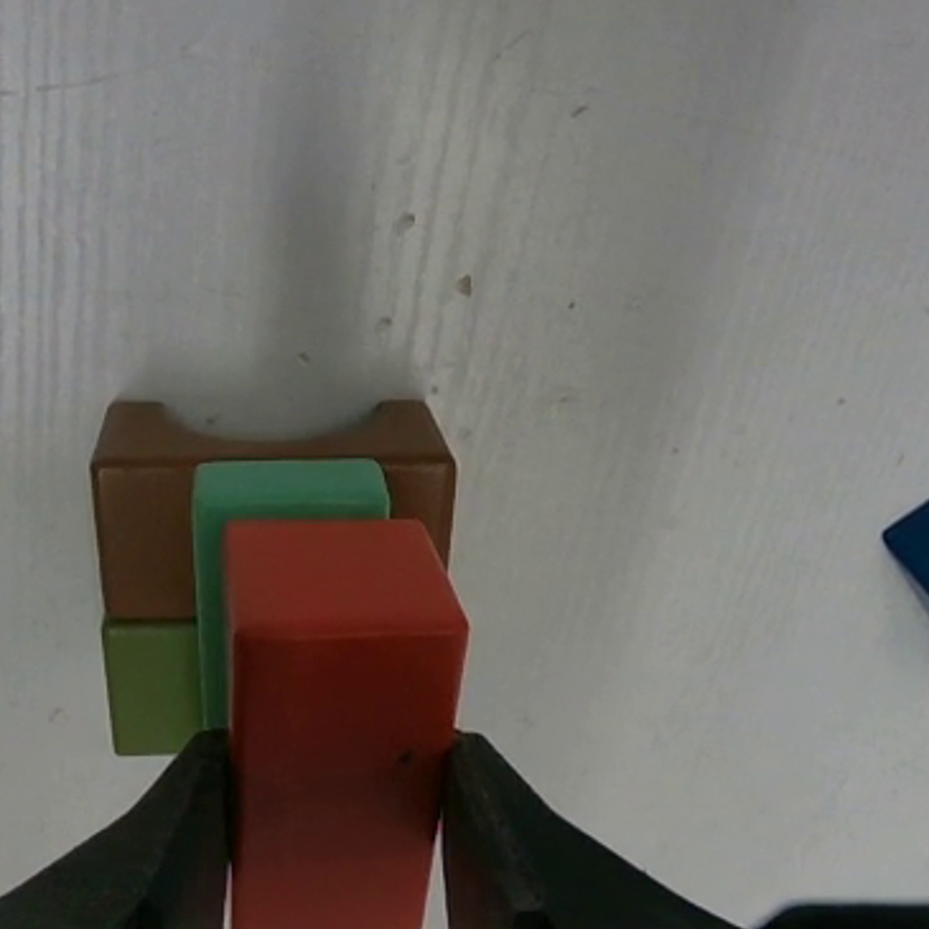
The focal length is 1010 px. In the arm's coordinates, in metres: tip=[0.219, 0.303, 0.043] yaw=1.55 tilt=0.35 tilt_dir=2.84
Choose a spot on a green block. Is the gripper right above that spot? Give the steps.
Green block: pixel (288, 505)
Going straight down, the gripper lands at: (344, 726)
Gap right in the picture: about -0.007 m
Gap up in the picture: about 0.028 m
Picture right, in the arm's axes = (cos(yaw), sin(yaw)) = (cos(1.55), sin(1.55)) = (0.021, 1.000)
Picture up, in the arm's axes = (-sin(yaw), cos(yaw)) = (-1.000, 0.021)
Move = gap right * picture right + gap up * picture up = -0.007 * (0.021, 1.000) + 0.028 * (-1.000, 0.021) = (-0.028, -0.006) m
New position = tip + move = (0.219, 0.303) + (-0.028, -0.006) = (0.191, 0.297) m
Length of the move = sqrt((-0.028)^2 + (-0.006)^2) = 0.029 m
Lined up (within 0.02 m)? 0.029 >= 0.02, so no
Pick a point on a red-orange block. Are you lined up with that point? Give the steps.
Red-orange block: pixel (334, 731)
Going straight down, the gripper lands at: (344, 726)
Gap right in the picture: about -0.002 m
Gap up in the picture: about 0.011 m
Picture right, in the arm's axes = (cos(yaw), sin(yaw)) = (cos(1.55), sin(1.55)) = (0.021, 1.000)
Picture up, in the arm's axes = (-sin(yaw), cos(yaw)) = (-1.000, 0.021)
Move = gap right * picture right + gap up * picture up = -0.002 * (0.021, 1.000) + 0.011 * (-1.000, 0.021) = (-0.011, -0.002) m
New position = tip + move = (0.219, 0.303) + (-0.011, -0.002) = (0.208, 0.301) m
Length of the move = sqrt((-0.011)^2 + (-0.002)^2) = 0.011 m
Lined up (within 0.02 m)? 0.011 < 0.02, so yes
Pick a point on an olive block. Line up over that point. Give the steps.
Olive block: pixel (146, 683)
Going straight down, the gripper lands at: (344, 726)
Gap right in the picture: about -0.033 m
Gap up in the picture: about -0.011 m, ignoring height (the point only appears above the landing spot because of the viewpoint)
Picture right, in the arm's axes = (cos(yaw), sin(yaw)) = (cos(1.55), sin(1.55)) = (0.021, 1.000)
Picture up, in the arm's axes = (-sin(yaw), cos(yaw)) = (-1.000, 0.021)
Move = gap right * picture right + gap up * picture up = -0.033 * (0.021, 1.000) + (-0.011) * (-1.000, 0.021) = (0.010, -0.033) m
New position = tip + move = (0.219, 0.303) + (0.010, -0.033) = (0.229, 0.270) m
Length of the move = sqrt(0.010^2 + (-0.033)^2) = 0.034 m
Lined up already (within 0.02 m)? 0.034 >= 0.02, so no
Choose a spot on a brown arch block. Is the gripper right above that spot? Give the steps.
Brown arch block: pixel (143, 500)
Going straight down, the gripper lands at: (344, 726)
Gap right in the picture: about -0.030 m
Gap up in the picture: about 0.024 m
Picture right, in the arm's axes = (cos(yaw), sin(yaw)) = (cos(1.55), sin(1.55)) = (0.021, 1.000)
Picture up, in the arm's axes = (-sin(yaw), cos(yaw)) = (-1.000, 0.021)
Move = gap right * picture right + gap up * picture up = -0.030 * (0.021, 1.000) + 0.024 * (-1.000, 0.021) = (-0.025, -0.029) m
New position = tip + move = (0.219, 0.303) + (-0.025, -0.029) = (0.194, 0.274) m
Length of the move = sqrt((-0.025)^2 + (-0.029)^2) = 0.038 m
Lined up (within 0.02 m)? 0.038 >= 0.02, so no
